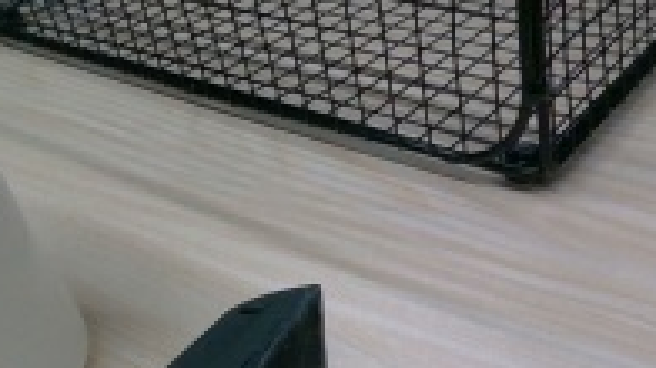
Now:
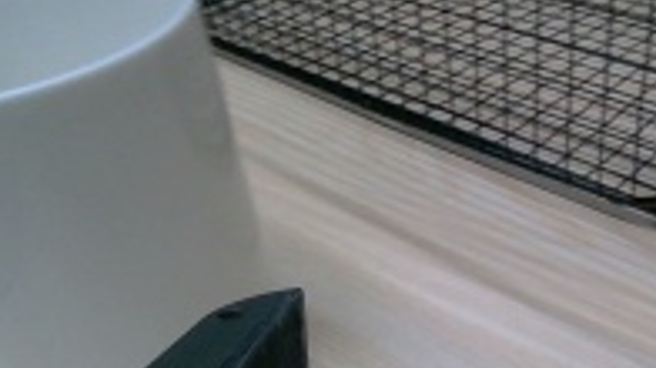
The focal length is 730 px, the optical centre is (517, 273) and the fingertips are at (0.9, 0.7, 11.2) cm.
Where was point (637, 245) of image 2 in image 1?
[475, 203]
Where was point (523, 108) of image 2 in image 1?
[357, 78]
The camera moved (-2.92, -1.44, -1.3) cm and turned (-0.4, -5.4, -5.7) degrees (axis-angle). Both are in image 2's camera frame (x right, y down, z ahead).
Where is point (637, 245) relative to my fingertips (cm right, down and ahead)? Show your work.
In image 1: (475, 203)
Lens distortion: small
Corrected for the turn = (475, 203) rotated by (0.4, 5.4, 5.7) degrees = (551, 197)
Parallax in x = 551 - 637 = -86 px
Pixels from centre = 551 - 517 = 34 px
Depth = (focal length * move right - pixels from centre * move ahead) / parallax = (730 * (-2.92) - 34 * (-1.3)) / (-86) = (-2131.6 - (-44.2)) / (-86) = -2087.4 / (-86) = 24.3 cm
Right of the camera = (x - centre x) * depth / focal length = (637 - 517) * 24.3 / 730 = 4.0 cm
Down from the camera = (y - centre y) * depth / focal length = (245 - 273) * 24.3 / 730 = -0.9 cm
From the fingertips = (right, down, depth) - fingertips = (4.0, -0.9, 24.3) - (0.9, 0.7, 11.2) = (3.1, -1.6, 13.1) cm
Between the fingers? no
